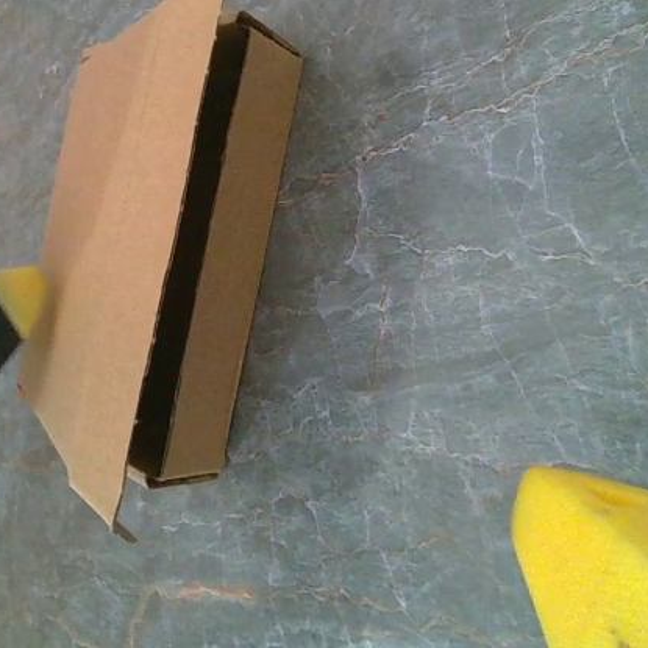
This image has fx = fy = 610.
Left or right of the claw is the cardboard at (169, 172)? left
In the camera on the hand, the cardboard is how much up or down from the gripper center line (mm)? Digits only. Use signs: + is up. 6
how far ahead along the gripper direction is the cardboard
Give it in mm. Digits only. 147
